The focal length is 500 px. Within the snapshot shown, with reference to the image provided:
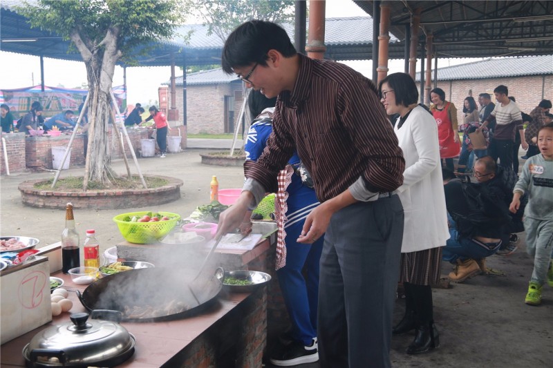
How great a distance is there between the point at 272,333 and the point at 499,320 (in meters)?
2.01

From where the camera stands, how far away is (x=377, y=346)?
214cm

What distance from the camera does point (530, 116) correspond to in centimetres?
1189

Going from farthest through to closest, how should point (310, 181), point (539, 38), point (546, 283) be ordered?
point (539, 38) → point (546, 283) → point (310, 181)

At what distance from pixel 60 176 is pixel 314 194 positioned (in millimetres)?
10872

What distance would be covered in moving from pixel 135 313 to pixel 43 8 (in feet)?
35.2

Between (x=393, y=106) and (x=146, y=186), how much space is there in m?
7.29

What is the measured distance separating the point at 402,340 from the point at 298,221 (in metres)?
1.42

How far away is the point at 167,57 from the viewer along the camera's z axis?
23234 millimetres

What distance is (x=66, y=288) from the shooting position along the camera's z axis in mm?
2590

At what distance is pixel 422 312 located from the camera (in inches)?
140

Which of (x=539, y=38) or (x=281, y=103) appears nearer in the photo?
(x=281, y=103)

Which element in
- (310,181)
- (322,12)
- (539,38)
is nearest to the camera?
(310,181)

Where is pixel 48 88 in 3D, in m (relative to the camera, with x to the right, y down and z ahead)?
(-11.83, -4.99, 25.84)

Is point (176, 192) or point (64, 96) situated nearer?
point (176, 192)

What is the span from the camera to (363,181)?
6.46 feet

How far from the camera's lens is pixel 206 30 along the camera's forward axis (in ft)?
88.1

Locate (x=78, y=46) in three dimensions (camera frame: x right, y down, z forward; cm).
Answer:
(-421, -293, 1059)

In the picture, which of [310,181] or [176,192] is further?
[176,192]

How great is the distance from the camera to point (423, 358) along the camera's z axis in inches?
141

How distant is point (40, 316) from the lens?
2043 mm

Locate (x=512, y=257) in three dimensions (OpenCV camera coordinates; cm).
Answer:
(297, 93, 626)

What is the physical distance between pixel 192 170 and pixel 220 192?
10.4m
